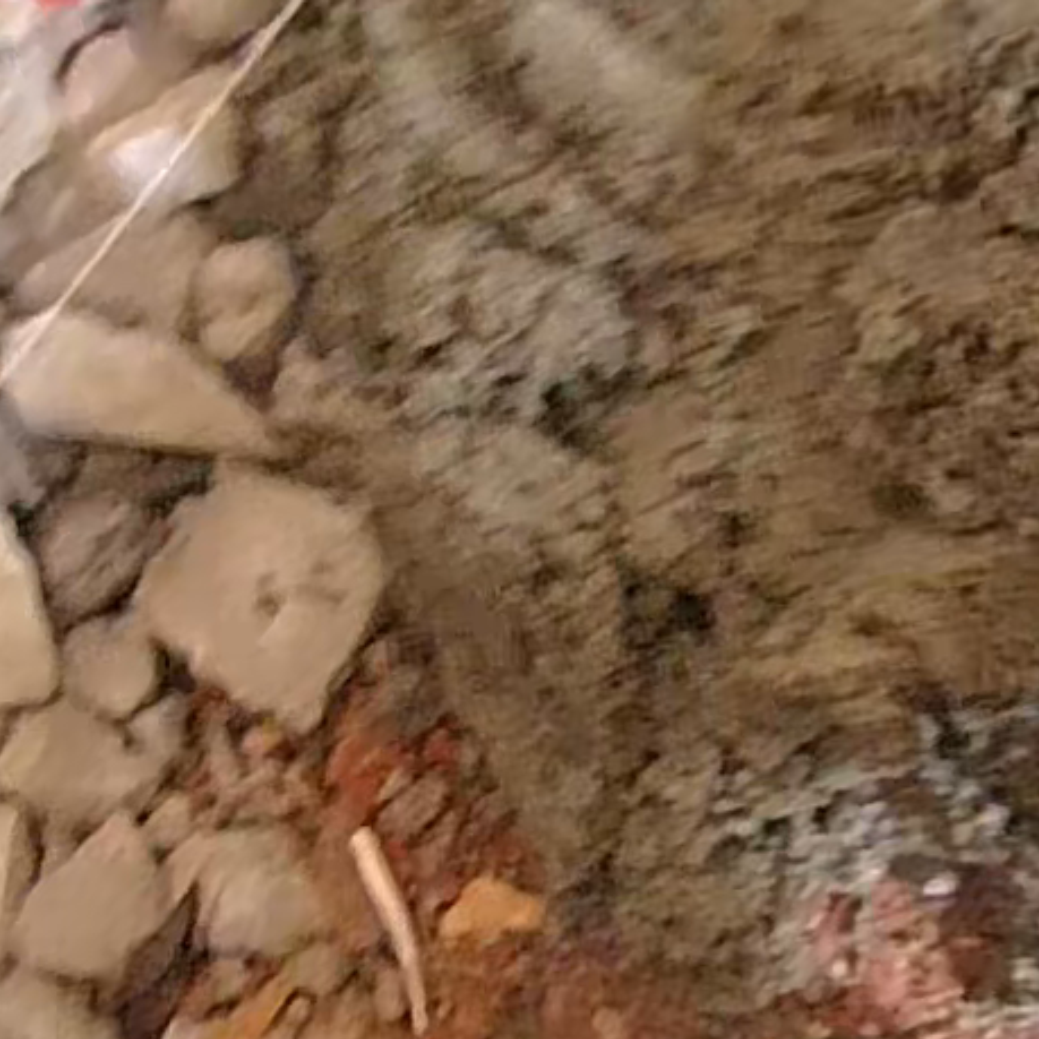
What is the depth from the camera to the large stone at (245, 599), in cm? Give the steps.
Edge pixels: (318, 489), (211, 685)
True span parallel to the image plane ~ 9.4 cm
Span in the image = sqrt((318 - 211)**2 + (685 - 489)**2) = 223 px
Focal length ~ 1270 px
Depth = focal length * true span / span in the image = 1270 * 9.4 / 223 = 53.5 cm
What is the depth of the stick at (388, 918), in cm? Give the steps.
Edge pixels: (359, 827), (429, 1025)
True span parallel to the image plane ~ 8.6 cm
Span in the image = sqrt((429 - 359)**2 + (1025 - 827)**2) = 210 px
Depth = focal length * true span / span in the image = 1270 * 8.6 / 210 = 52.0 cm
